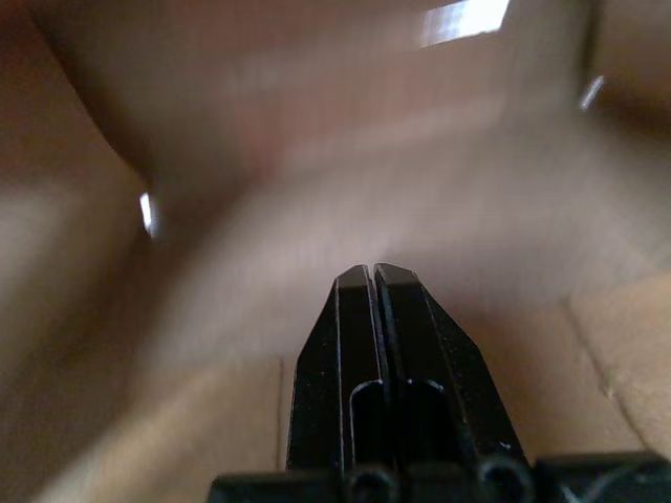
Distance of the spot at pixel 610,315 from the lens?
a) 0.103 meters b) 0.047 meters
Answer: a) 0.103 meters
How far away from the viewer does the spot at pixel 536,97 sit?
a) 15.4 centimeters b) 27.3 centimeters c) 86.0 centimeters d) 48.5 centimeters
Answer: a) 15.4 centimeters
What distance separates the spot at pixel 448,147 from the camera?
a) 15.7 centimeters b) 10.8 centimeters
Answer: a) 15.7 centimeters
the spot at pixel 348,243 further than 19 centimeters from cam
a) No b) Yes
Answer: a) No
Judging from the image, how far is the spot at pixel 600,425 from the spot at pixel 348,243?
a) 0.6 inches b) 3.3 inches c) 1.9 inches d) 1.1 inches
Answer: b) 3.3 inches
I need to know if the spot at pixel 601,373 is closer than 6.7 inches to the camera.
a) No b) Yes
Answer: b) Yes
